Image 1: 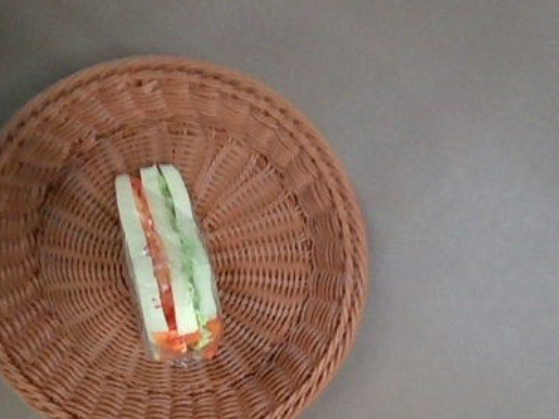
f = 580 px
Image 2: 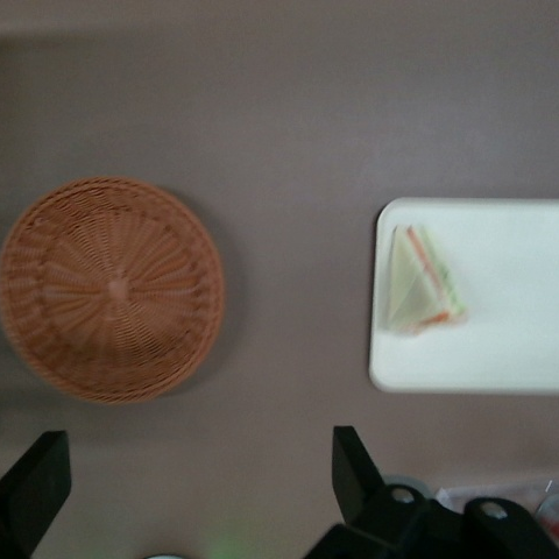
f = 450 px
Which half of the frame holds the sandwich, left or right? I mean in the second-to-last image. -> left
